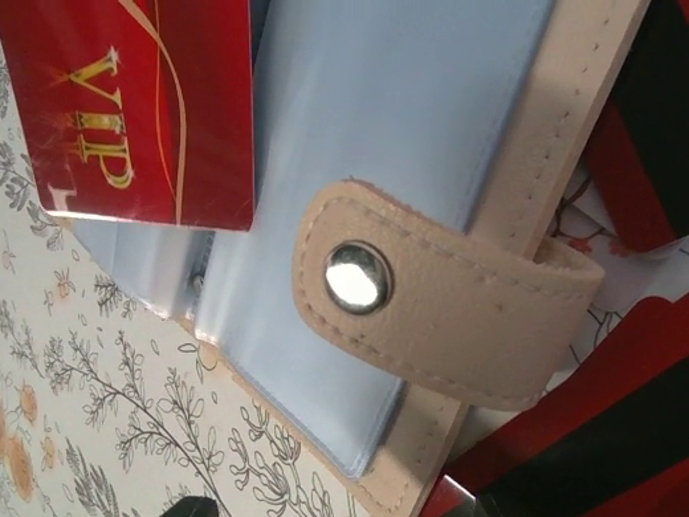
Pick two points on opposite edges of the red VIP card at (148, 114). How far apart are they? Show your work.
Real span ≈ 5.0 cm
Edges: (20, 114), (251, 114)
Span in the image = 251 − 20 = 231 px
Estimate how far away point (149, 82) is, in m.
0.113
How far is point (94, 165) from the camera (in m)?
0.125
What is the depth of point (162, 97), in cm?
11.4
